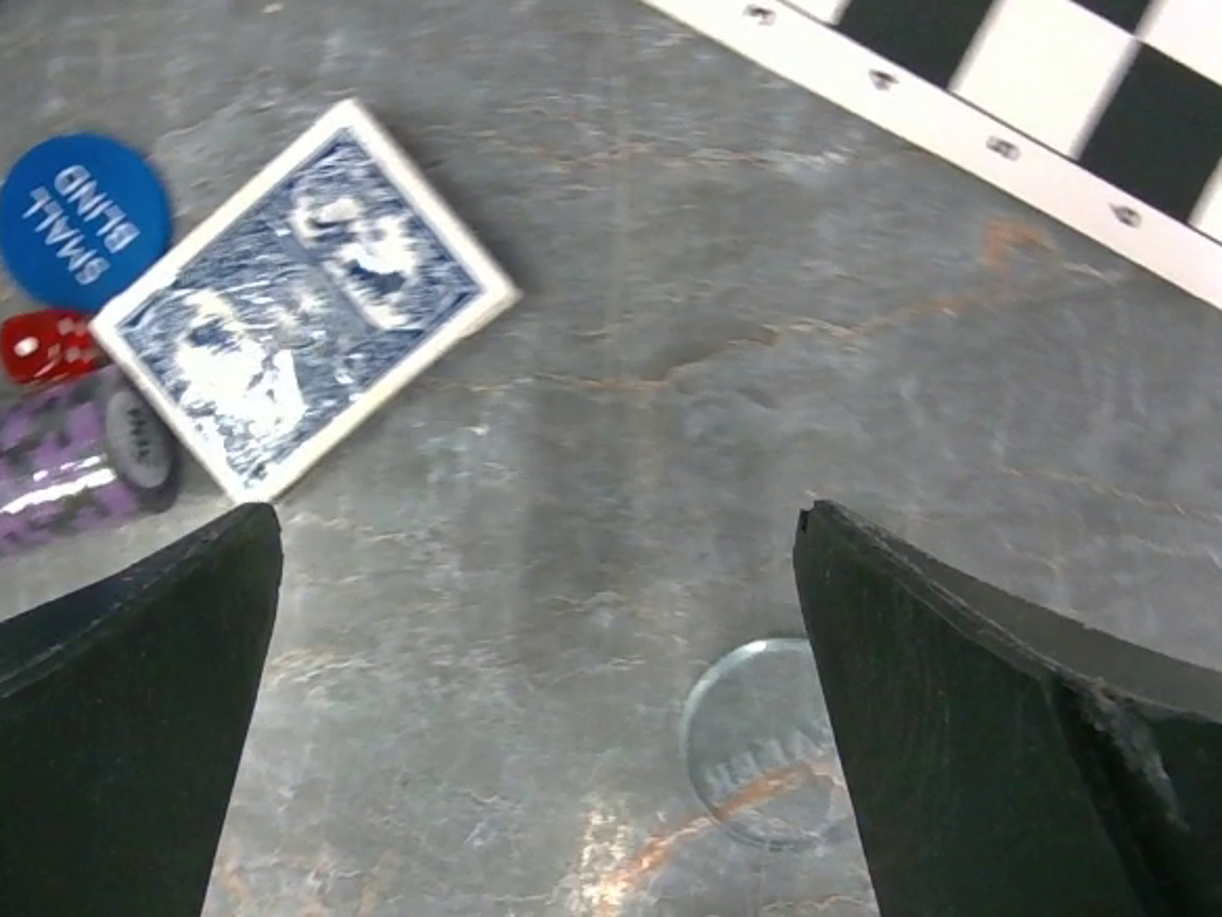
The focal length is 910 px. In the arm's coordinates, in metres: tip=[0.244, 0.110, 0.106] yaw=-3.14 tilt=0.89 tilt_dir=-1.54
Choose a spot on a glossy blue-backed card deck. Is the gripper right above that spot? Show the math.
Glossy blue-backed card deck: at (331, 283)
Where the gripper would land: (551, 479)
Offset right in the image ≈ -0.055 m
Offset up in the image ≈ 0.051 m
Image right, in the arm's axes = (cos(yaw), sin(yaw)) = (cos(-3.14), sin(-3.14)) = (-1.000, -0.002)
Image up, in the arm's axes = (-sin(yaw), cos(yaw)) = (0.002, -1.000)
Move = offset right * image right + offset up * image up = -0.055 * (-1.000, -0.002) + 0.051 * (0.002, -1.000) = (0.055, -0.051) m
New position = tip + move = (0.244, 0.110) + (0.055, -0.051) = (0.299, 0.059) m
Length of the move = sqrt(0.055^2 + (-0.051)^2) = 0.075 m
Lined up (within 0.02 m)? 0.075 >= 0.02, so no
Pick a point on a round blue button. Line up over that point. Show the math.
Round blue button: at (84, 220)
Where the gripper would land: (551, 479)
Offset right in the image ≈ -0.128 m
Offset up in the image ≈ 0.070 m
Image right, in the arm's axes = (cos(yaw), sin(yaw)) = (cos(-3.14), sin(-3.14)) = (-1.000, -0.002)
Image up, in the arm's axes = (-sin(yaw), cos(yaw)) = (0.002, -1.000)
Move = offset right * image right + offset up * image up = -0.128 * (-1.000, -0.002) + 0.070 * (0.002, -1.000) = (0.128, -0.070) m
New position = tip + move = (0.244, 0.110) + (0.128, -0.070) = (0.372, 0.040) m
Length of the move = sqrt(0.128^2 + (-0.070)^2) = 0.146 m
Lined up before the move (within 0.02 m)? 0.146 >= 0.02, so no
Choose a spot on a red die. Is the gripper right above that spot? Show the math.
Red die: at (49, 350)
Where the gripper would land: (551, 479)
Offset right in the image ≈ -0.131 m
Offset up in the image ≈ 0.034 m
Image right, in the arm's axes = (cos(yaw), sin(yaw)) = (cos(-3.14), sin(-3.14)) = (-1.000, -0.002)
Image up, in the arm's axes = (-sin(yaw), cos(yaw)) = (0.002, -1.000)
Move = offset right * image right + offset up * image up = -0.131 * (-1.000, -0.002) + 0.034 * (0.002, -1.000) = (0.131, -0.034) m
New position = tip + move = (0.244, 0.110) + (0.131, -0.034) = (0.375, 0.076) m
Length of the move = sqrt(0.131^2 + (-0.034)^2) = 0.135 m
Lined up (within 0.02 m)? 0.135 >= 0.02, so no
